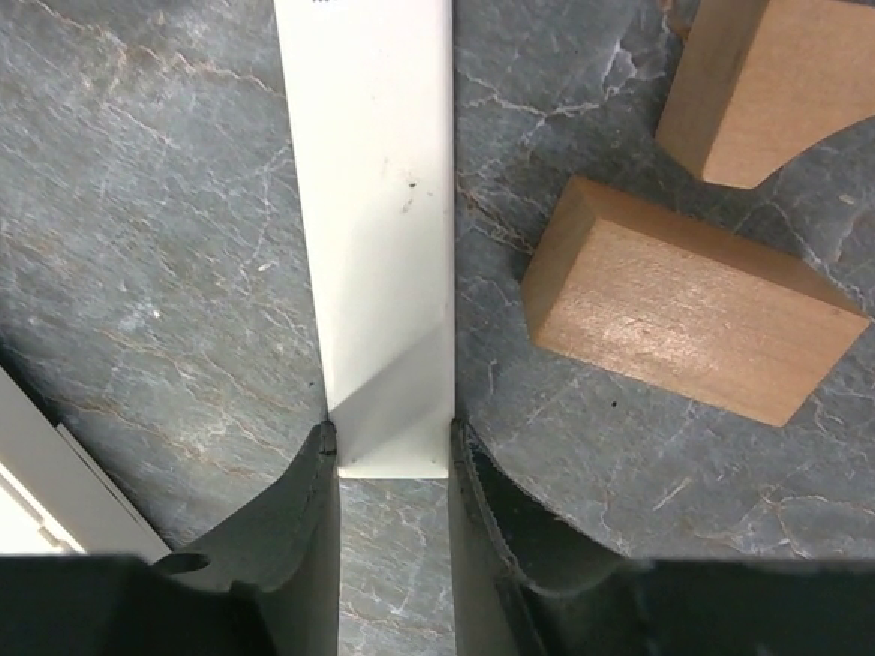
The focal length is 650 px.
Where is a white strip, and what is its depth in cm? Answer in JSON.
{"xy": [366, 48], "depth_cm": 10.7}
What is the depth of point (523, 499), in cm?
9.7
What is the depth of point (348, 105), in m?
0.111
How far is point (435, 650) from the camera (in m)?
0.196
